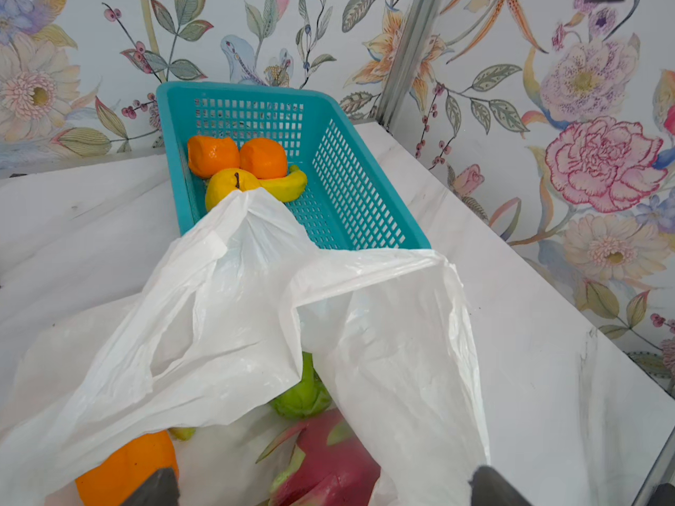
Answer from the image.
### Should the gripper move right or left so that it ends up closer to the teal basket at [353, 214]?
right

### are the fingers sitting to the left of the round orange at [111, 482]?
no

### With a reach of 10 cm from the fingertips, would the gripper be able to touch the plastic bag at [248, 297] without moving the arm?
no

### Does the plastic bag at [248, 297] need to move down or up in the image so that it reaches the teal basket at [353, 214]?
up

### Given that the round orange at [111, 482] won't move, must the dragon fruit at [321, 490] go left or right to reach it?
left

### The teal basket at [353, 214] stays put while the dragon fruit at [321, 490] is moved to it. Is that move closer to the camera or farther from the camera?
farther

